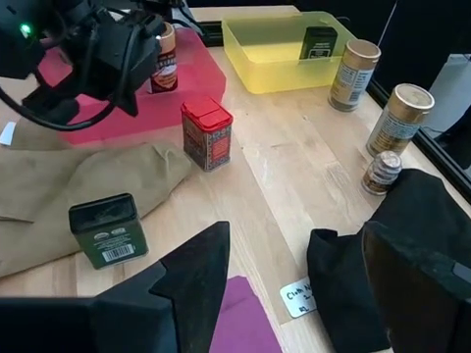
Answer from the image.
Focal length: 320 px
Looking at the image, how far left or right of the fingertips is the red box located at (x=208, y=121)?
left 8.5 cm
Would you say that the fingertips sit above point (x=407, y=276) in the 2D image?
yes
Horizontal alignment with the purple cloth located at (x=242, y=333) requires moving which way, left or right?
left
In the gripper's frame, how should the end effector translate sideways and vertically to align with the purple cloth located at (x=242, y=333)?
left 3.3 cm / down 18.3 cm
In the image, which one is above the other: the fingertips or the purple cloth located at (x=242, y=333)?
the fingertips
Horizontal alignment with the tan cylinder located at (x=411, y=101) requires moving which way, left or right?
right
